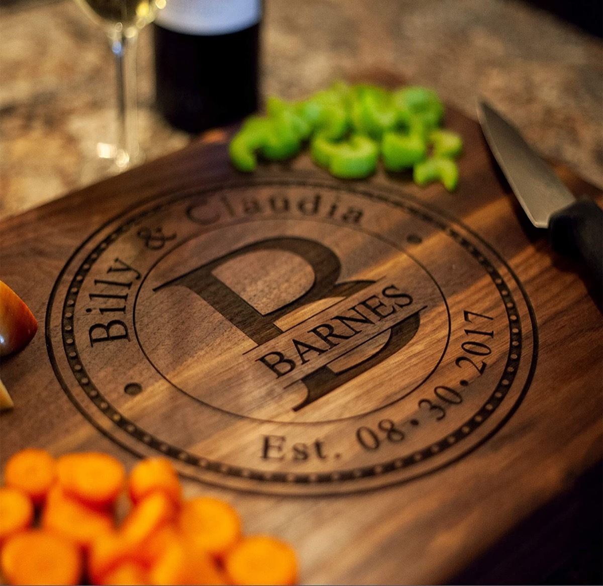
Say the depth of the sliced carrot seen at 74,518. [cm] Answer in a sentence. It's about 45.0cm away.
Width across the sliced green celery seen at 402,150, please. [cm] Tell me briefly. Around 1.8cm across.
will need to grip the wine glass stem seen at 126,97, how wide is it
[cm] Answer in a sentence. That'd be about 1.0cm.
Guess how far the sliced green celery seen at 402,150 is from the lens. [cm] Tell me briefly. Approximately 60.6cm.
Looking at this picture, how long is the wine glass stem seen at 126,97? [cm] Answer in a sentence. I'd guess 7.5cm.
How far does the camera sit from the wine glass stem seen at 126,97? [cm] Answer in a sentence. It's roughly 67.6cm from the lens.
Whats the length of the sliced carrot seen at 74,518
[cm] Answer in a sentence. I'd put the sliced carrot seen at 74,518 at 2.6cm.
